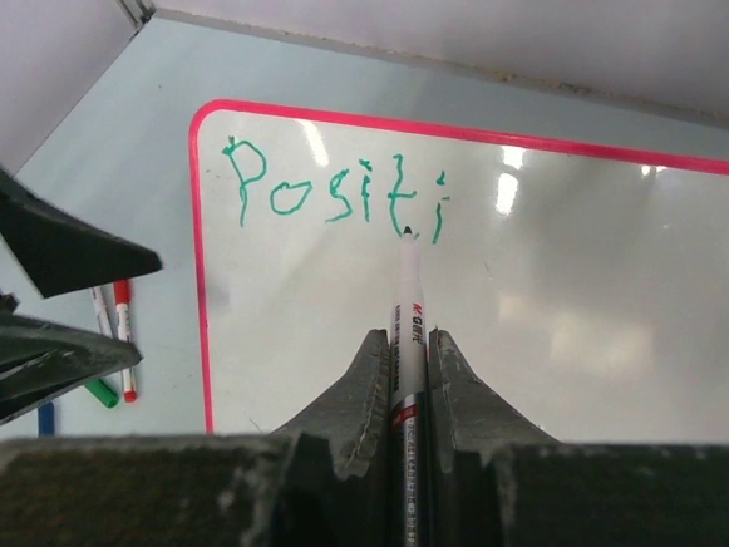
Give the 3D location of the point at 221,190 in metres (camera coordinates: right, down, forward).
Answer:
(-0.082, -0.048, 0.323)

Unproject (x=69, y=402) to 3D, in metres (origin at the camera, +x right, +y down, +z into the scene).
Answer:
(-0.269, 0.118, 0.518)

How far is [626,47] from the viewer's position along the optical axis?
0.506 metres

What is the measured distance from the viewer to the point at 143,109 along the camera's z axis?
69.2 centimetres

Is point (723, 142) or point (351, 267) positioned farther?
point (723, 142)

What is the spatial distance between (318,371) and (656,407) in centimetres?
19.3

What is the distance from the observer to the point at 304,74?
2.168 ft

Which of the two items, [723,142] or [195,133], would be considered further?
[723,142]

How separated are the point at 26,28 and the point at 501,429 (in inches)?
32.89

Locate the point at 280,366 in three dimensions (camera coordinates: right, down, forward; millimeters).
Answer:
(-53, 60, 349)

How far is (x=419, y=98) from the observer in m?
0.603

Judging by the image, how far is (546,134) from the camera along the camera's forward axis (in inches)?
21.03

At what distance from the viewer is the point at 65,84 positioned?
77.3cm

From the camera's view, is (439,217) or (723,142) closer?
(439,217)

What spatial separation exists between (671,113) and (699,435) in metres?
0.391

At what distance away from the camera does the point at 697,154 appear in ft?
1.562

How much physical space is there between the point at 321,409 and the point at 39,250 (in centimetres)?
32.7

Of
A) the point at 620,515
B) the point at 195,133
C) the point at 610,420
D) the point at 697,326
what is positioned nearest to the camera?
the point at 620,515

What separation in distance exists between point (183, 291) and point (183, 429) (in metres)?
0.137

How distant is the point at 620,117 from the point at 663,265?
0.344m

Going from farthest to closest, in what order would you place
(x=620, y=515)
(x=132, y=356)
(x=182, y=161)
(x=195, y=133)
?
(x=182, y=161), (x=195, y=133), (x=132, y=356), (x=620, y=515)

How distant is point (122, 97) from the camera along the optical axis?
0.713m

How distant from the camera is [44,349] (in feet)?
0.904
